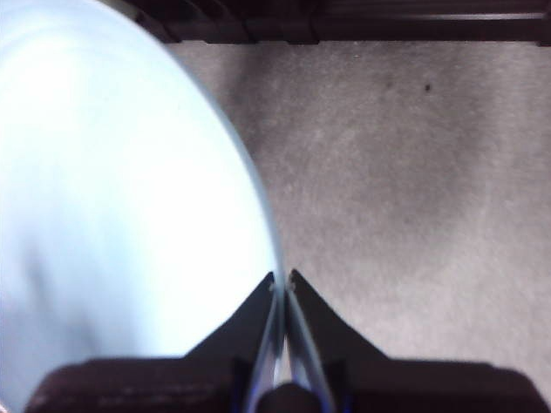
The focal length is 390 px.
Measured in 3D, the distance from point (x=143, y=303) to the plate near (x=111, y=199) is 4.9 centimeters.
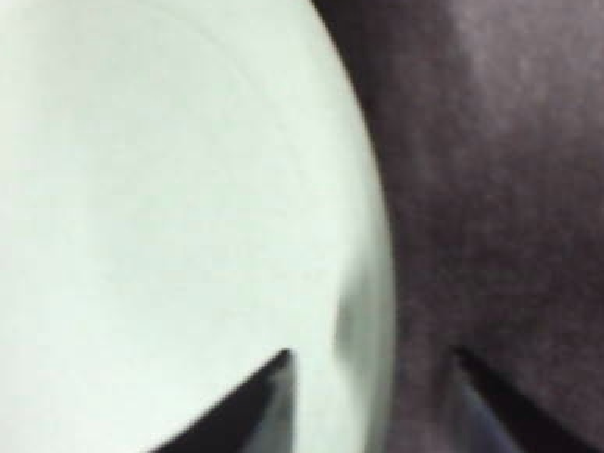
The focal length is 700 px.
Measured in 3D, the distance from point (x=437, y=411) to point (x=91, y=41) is 11.1 centimeters.
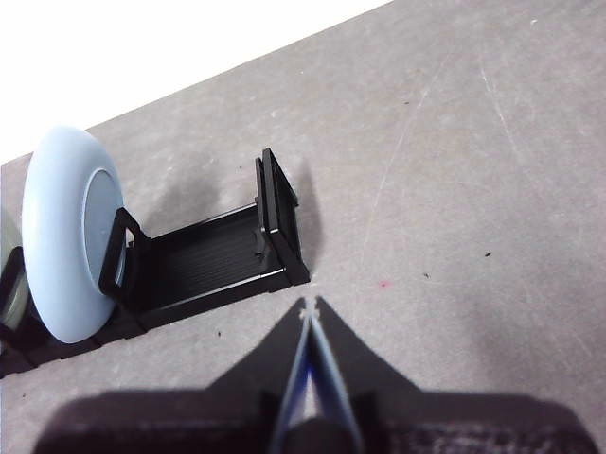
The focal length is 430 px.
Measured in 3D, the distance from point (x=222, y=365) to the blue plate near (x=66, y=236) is 16.4 centimeters.
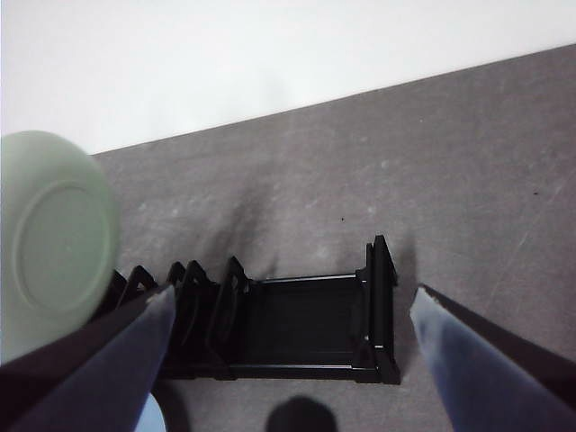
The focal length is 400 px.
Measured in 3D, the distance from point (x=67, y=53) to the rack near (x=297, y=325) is 65.4 centimeters.
